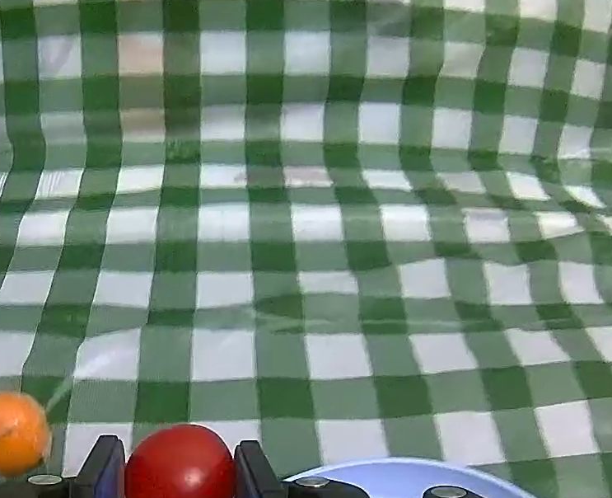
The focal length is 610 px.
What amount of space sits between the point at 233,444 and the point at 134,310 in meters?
0.108

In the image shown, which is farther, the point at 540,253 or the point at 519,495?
the point at 540,253

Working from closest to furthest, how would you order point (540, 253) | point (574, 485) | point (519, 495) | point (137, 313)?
point (519, 495), point (574, 485), point (137, 313), point (540, 253)

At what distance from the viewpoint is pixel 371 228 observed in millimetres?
412

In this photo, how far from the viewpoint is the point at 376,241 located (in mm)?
403

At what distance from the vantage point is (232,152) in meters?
0.472

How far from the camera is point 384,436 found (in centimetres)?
28.9

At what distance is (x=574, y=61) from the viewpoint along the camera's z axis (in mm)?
468

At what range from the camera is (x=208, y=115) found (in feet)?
1.501

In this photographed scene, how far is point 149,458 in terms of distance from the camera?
127 mm

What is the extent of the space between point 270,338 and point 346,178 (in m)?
0.171

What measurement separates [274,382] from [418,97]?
0.891 ft

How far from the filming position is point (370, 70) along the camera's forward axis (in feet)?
1.500

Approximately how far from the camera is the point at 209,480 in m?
0.126

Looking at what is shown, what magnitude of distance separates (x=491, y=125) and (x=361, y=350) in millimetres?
258

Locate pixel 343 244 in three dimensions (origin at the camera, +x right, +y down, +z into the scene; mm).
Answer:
(24, -3, 400)

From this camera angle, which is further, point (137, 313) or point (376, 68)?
point (376, 68)

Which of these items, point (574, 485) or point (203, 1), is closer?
point (574, 485)

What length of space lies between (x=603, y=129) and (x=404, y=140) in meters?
0.192

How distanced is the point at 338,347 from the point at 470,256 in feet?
0.408

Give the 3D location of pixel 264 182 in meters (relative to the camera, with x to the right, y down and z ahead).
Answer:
(-0.029, -0.048, 0.446)

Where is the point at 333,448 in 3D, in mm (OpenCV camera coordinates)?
(15, 93, 281)

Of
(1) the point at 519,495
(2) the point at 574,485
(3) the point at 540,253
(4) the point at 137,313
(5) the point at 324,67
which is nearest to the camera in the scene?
(1) the point at 519,495
